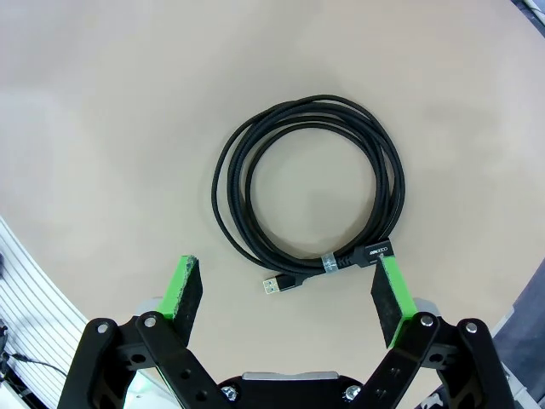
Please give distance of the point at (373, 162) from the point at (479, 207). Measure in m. 0.119 metres
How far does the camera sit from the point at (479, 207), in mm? 250 millimetres
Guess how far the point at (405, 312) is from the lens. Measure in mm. 102 millimetres
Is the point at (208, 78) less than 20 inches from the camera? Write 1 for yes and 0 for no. 1
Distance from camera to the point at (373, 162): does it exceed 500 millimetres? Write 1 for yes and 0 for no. 0
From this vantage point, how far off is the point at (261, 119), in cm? 24.9 centimetres
